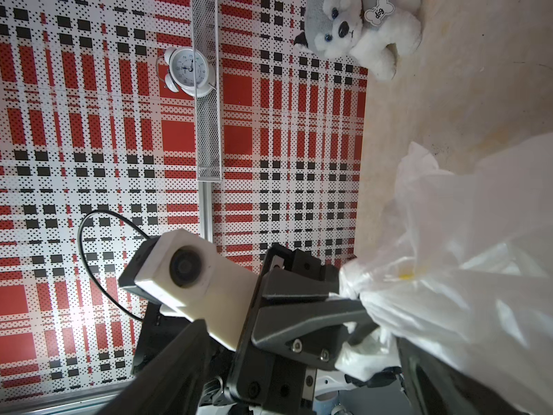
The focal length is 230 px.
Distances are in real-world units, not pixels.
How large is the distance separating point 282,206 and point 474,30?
51.9 centimetres

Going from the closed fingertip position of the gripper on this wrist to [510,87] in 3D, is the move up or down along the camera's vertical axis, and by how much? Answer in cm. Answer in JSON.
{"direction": "up", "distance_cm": 19.4}

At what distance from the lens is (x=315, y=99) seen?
64.1 centimetres

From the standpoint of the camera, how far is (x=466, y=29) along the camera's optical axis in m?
0.323

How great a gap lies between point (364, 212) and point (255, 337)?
0.556 meters

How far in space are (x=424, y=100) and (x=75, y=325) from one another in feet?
3.074

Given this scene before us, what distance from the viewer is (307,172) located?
2.214 feet

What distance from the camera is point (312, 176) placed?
2.231 feet

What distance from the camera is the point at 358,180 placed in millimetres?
708

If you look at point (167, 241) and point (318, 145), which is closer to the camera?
point (167, 241)

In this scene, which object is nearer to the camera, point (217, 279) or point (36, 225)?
point (217, 279)

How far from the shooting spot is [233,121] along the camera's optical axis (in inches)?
24.26

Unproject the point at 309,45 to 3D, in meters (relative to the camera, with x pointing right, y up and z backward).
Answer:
(0.067, 0.293, -0.443)

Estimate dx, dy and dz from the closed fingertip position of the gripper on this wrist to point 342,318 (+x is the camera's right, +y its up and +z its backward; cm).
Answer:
(2.4, -0.5, -2.4)

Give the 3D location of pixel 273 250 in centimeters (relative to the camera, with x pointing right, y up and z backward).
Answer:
(-0.1, -3.4, -19.7)

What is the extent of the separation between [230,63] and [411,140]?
463 mm

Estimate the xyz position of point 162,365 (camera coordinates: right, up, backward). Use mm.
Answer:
(-34, -44, -74)

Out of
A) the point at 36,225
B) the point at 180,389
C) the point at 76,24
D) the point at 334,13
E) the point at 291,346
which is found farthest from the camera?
the point at 36,225

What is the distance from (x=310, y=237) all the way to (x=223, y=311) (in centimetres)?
57.7

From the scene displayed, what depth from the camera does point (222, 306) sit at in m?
0.155

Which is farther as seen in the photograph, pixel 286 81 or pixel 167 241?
pixel 286 81

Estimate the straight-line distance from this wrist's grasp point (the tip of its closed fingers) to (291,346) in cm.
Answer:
5.0

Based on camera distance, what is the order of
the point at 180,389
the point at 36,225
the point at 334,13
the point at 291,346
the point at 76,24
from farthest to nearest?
1. the point at 36,225
2. the point at 76,24
3. the point at 334,13
4. the point at 291,346
5. the point at 180,389

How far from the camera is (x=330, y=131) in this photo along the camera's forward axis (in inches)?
26.16

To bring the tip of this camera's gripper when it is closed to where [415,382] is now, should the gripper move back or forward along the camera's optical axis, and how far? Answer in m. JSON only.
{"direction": "back", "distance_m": 0.017}

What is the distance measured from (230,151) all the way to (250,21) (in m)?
0.301

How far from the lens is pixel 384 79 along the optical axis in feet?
1.664
